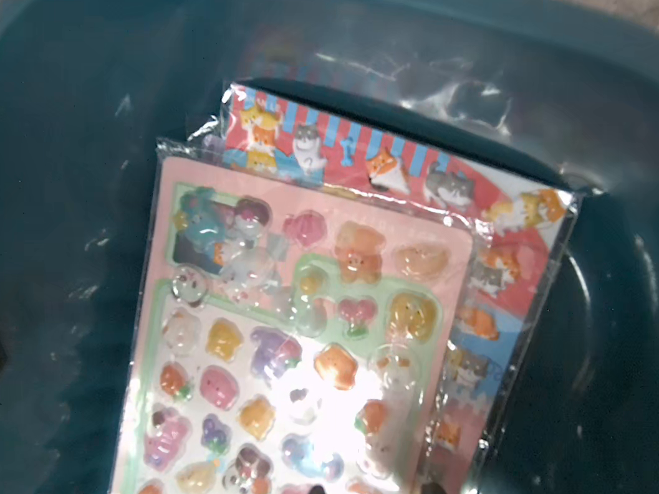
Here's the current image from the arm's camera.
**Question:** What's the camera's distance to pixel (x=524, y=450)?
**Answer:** approx. 104 millimeters

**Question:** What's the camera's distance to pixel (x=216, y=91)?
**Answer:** approx. 119 millimeters

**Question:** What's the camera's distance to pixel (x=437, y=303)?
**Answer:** approx. 100 millimeters

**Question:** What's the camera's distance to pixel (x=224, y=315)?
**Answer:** approx. 120 millimeters

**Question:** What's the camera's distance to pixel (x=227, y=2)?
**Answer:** approx. 90 millimeters

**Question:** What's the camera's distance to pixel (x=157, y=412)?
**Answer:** approx. 127 millimeters

